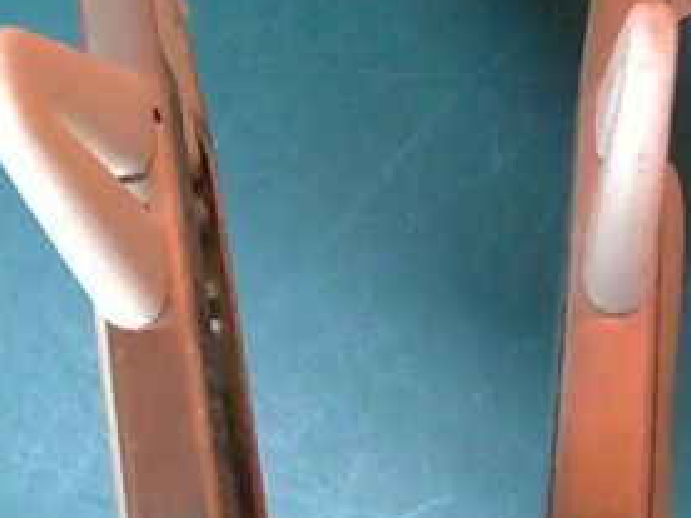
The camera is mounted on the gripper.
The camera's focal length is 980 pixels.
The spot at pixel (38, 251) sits 17.1 cm from the camera.
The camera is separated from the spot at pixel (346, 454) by 16.8 cm.
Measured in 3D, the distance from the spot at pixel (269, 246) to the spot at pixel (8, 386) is 5.4 cm.
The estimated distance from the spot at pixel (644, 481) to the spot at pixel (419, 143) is 9.4 cm.
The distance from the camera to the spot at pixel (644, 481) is 7.4 cm.
